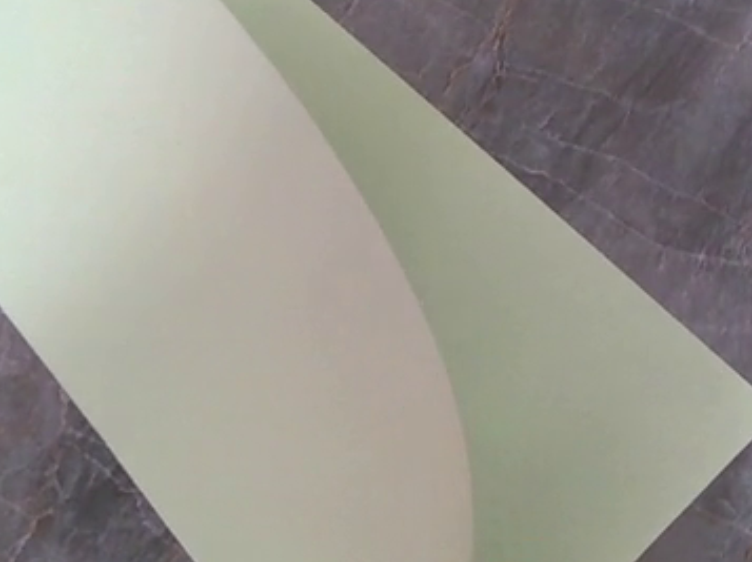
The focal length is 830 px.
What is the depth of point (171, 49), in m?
0.181
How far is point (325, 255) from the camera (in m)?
0.166
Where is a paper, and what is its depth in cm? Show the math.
Position in the image: (104, 146)
Edge pixels: (24, 336), (308, 119)
Apparent size = √((308 - 24)² + (336 - 119)²) = 357 px
Physical size ≈ 8.0 cm
Distance from the camera = focal length · physical size / apparent size = 830 · 8.0 / 357 = 18.6 cm
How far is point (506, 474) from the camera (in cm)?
15.4
